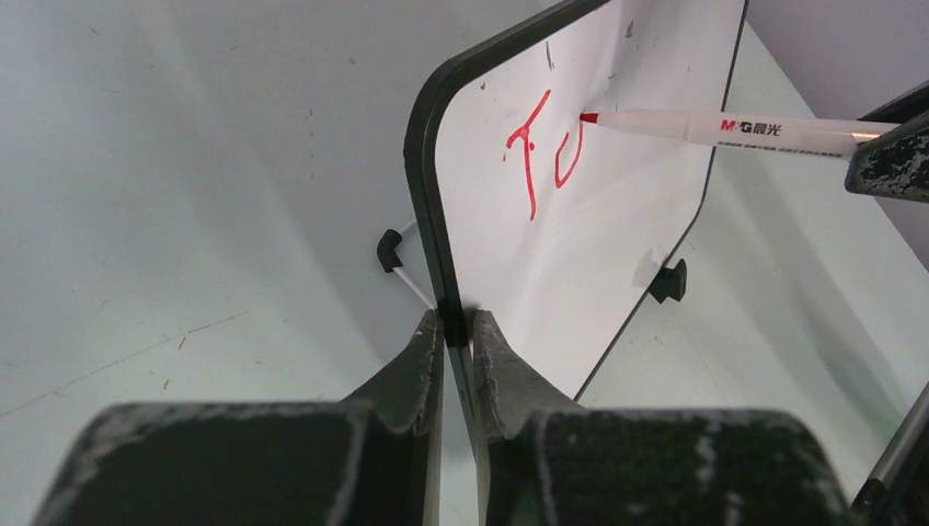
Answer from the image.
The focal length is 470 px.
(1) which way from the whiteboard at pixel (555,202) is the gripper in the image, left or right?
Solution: left
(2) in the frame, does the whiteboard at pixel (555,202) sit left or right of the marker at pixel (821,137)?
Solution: left
